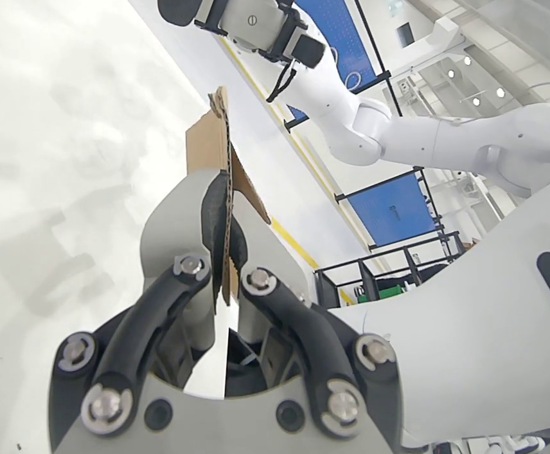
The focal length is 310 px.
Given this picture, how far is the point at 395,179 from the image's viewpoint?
401.2 centimetres

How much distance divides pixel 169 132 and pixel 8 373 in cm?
39.7

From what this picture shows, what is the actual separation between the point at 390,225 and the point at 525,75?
272.5 centimetres

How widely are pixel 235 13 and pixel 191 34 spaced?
2371mm

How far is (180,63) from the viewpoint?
1911mm

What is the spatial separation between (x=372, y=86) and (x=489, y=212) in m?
3.190

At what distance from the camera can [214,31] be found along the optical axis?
272 millimetres

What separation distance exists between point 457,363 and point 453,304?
0.072 metres

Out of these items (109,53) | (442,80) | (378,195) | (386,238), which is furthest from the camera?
(442,80)

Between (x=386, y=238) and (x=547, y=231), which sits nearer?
(x=547, y=231)

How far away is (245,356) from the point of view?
897 millimetres

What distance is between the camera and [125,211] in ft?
1.174

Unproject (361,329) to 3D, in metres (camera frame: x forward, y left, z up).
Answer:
(0.535, -0.138, -0.165)

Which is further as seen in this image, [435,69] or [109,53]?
[435,69]

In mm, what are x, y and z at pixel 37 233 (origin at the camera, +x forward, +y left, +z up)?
(251, 216, -7)

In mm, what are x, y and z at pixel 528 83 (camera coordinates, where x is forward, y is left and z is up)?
(4234, -3391, 1897)

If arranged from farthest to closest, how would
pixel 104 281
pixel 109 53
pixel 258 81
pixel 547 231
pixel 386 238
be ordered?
pixel 386 238 > pixel 258 81 > pixel 109 53 > pixel 547 231 > pixel 104 281

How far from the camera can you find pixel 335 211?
4048 millimetres

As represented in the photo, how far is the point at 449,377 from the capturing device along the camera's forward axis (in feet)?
1.426

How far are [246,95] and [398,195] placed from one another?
95.63 inches

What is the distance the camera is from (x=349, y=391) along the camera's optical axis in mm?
67

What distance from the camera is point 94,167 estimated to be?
330 millimetres

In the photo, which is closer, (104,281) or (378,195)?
(104,281)
